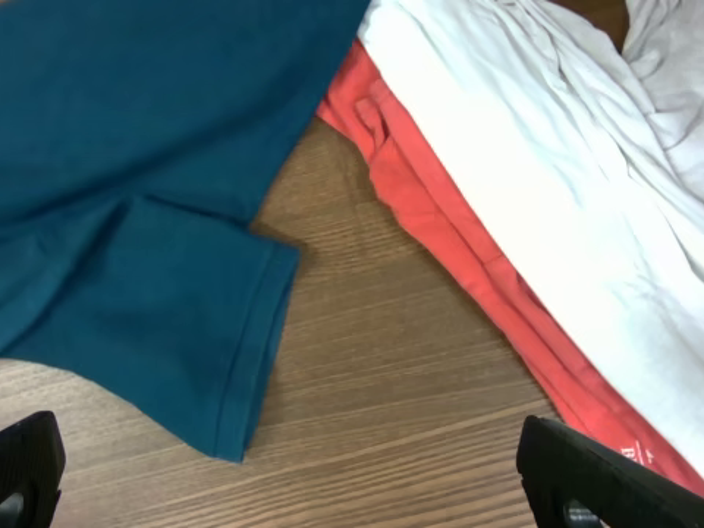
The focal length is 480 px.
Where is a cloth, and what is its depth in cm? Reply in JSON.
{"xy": [518, 90], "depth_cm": 31.3}
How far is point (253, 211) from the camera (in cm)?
35.3
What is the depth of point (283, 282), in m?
0.345
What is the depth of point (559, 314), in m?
0.299
